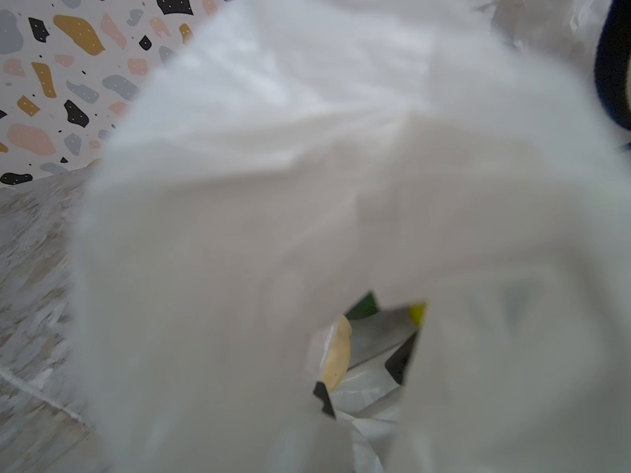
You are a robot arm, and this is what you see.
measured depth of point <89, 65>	18.6 in
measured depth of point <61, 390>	9.3 in
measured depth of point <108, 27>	17.9 in
